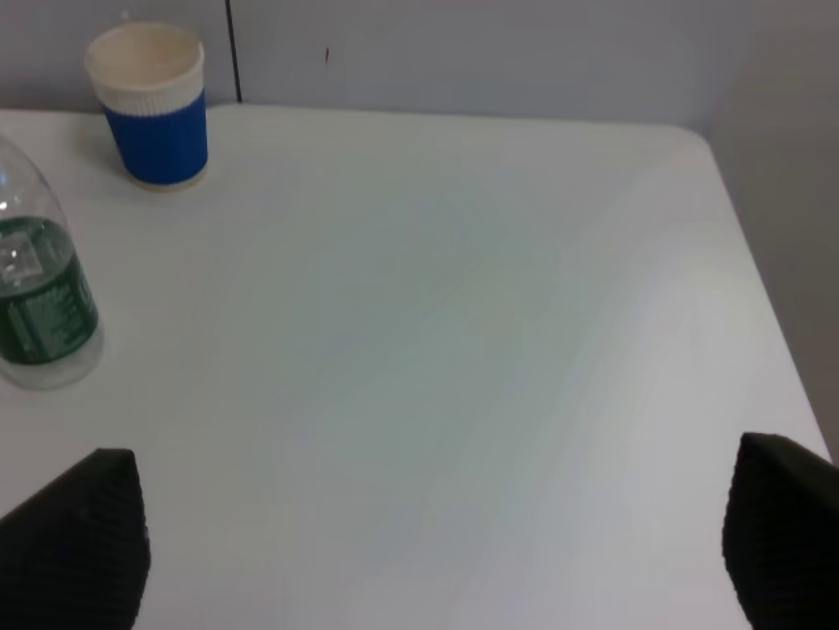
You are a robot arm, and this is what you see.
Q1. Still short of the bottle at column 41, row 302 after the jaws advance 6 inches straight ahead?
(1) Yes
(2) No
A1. (1) Yes

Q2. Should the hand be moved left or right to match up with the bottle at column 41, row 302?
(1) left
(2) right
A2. (1) left

